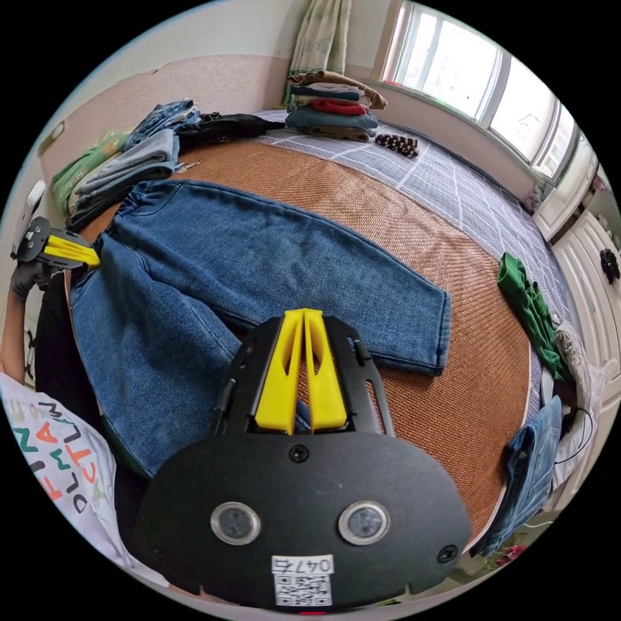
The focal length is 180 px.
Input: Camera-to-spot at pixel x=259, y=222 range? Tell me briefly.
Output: Estimated at 35.3 cm.
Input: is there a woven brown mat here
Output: yes
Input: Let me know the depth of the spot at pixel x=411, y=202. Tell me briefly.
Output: The camera is 50.6 cm from the spot at pixel x=411, y=202.
